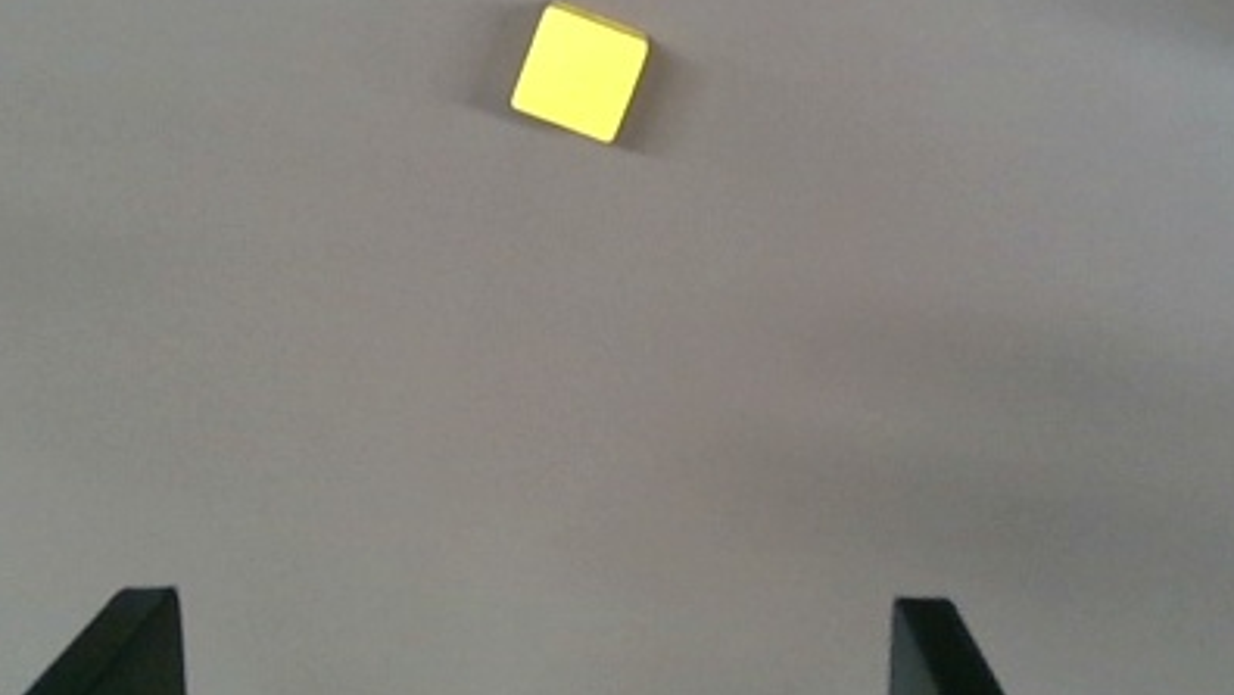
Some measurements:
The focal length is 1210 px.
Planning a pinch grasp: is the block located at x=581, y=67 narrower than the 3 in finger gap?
Yes
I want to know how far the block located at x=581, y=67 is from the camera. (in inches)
21.3
